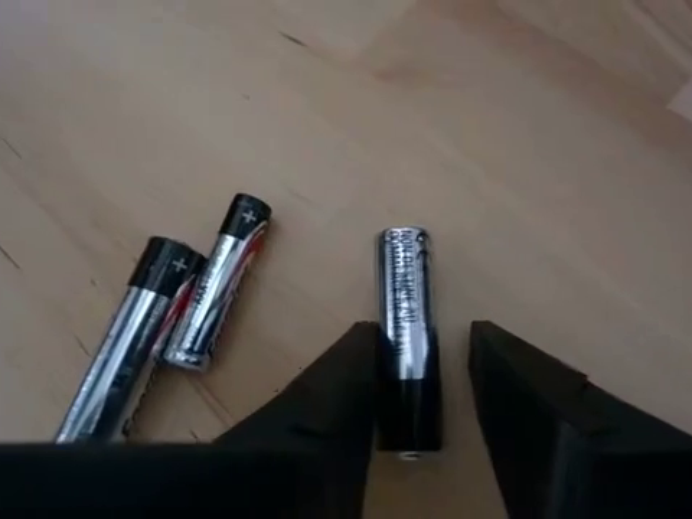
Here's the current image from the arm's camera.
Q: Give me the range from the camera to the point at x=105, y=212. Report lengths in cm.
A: 12.7 centimetres
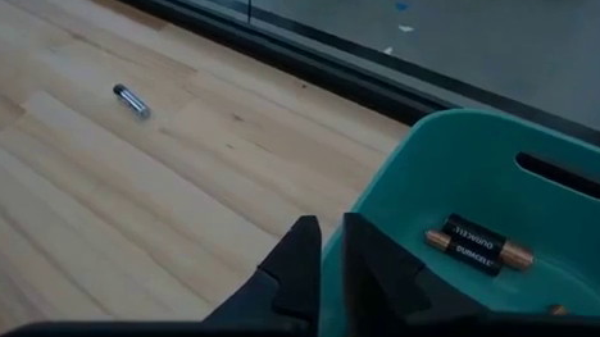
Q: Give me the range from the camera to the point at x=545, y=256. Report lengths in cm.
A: 24.6 centimetres
